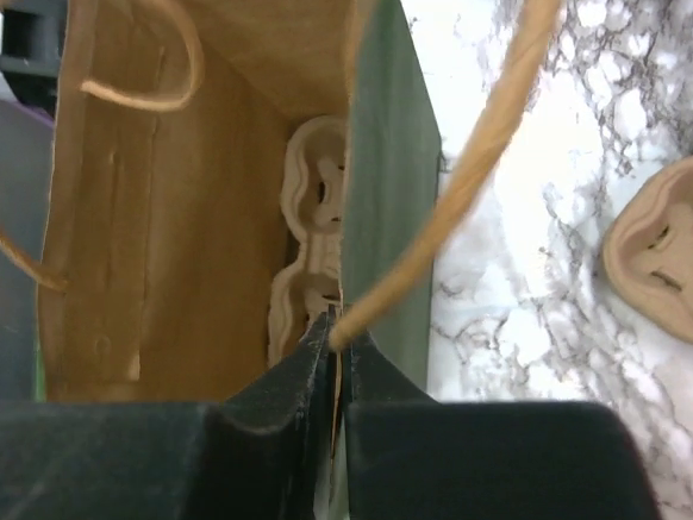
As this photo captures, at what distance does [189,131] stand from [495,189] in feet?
0.79

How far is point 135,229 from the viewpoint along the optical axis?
22.4 cm

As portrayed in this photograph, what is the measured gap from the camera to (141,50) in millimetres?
219

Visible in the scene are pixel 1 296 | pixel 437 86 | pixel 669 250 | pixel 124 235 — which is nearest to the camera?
pixel 124 235

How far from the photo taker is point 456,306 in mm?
379

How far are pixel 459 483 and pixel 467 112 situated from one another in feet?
1.31

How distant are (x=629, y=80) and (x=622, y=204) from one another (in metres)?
0.10

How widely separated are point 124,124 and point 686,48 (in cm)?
39.4

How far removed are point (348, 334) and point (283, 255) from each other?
0.905ft

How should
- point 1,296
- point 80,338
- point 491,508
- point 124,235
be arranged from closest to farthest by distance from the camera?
point 491,508 → point 80,338 → point 124,235 → point 1,296

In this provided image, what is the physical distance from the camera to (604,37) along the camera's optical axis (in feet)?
1.19

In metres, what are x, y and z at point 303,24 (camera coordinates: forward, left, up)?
(0.237, 0.022, 0.119)

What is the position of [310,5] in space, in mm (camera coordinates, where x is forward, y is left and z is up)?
(221, 17, 120)

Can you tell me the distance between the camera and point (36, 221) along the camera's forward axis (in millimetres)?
539

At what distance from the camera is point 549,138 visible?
0.37 m

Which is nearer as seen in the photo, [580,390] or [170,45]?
[170,45]

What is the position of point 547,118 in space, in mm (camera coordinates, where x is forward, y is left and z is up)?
(371, -162, 114)

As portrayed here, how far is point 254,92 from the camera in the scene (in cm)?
31.7

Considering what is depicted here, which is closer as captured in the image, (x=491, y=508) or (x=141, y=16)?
(x=491, y=508)

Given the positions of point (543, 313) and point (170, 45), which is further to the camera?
point (543, 313)

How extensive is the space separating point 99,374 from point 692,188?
35.6 cm

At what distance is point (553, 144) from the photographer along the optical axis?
36.8 centimetres

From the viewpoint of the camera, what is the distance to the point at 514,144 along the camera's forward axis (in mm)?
378
